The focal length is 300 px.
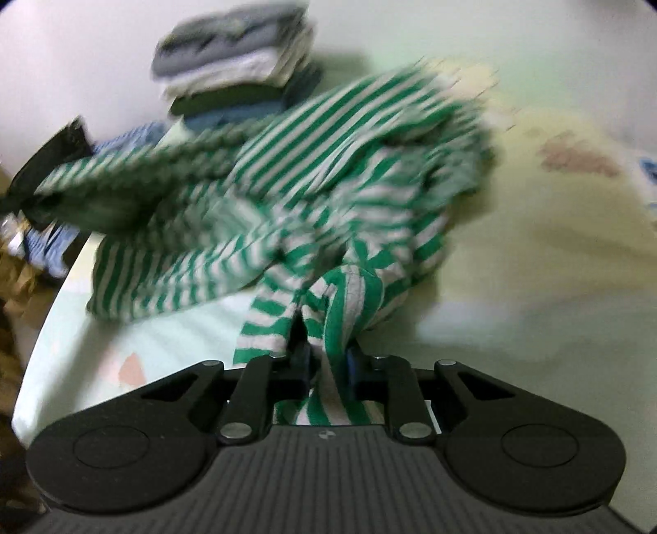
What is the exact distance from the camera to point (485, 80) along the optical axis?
393mm

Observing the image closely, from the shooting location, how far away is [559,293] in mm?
187

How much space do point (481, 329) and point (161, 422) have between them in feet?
0.641

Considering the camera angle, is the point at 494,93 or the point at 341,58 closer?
the point at 494,93

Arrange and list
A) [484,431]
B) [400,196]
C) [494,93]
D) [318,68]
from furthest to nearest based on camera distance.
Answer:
1. [318,68]
2. [494,93]
3. [400,196]
4. [484,431]

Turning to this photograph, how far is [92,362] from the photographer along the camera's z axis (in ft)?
0.791

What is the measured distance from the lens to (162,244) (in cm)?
26.3

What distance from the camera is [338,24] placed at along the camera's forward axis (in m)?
0.451

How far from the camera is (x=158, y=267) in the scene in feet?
0.860

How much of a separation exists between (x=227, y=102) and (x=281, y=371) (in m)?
0.419

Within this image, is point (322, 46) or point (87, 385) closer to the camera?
point (87, 385)

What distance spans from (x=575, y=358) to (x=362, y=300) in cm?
17.0

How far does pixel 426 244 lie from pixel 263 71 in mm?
296

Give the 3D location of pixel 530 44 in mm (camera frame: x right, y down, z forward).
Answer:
(388, -429, 366)

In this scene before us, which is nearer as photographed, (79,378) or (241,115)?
(79,378)

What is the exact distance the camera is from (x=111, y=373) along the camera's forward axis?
22.9 centimetres

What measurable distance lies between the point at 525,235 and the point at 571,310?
0.255 feet

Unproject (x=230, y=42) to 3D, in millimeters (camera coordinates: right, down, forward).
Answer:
(-123, -287, 297)

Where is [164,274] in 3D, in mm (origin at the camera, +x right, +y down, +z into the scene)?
(-152, 5, 258)

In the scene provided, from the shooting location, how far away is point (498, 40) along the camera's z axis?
15.32 inches

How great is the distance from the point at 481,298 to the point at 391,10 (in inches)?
21.13

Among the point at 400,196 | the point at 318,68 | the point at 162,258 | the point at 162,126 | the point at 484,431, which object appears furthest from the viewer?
the point at 162,126

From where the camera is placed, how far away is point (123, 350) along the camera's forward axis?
0.241 meters
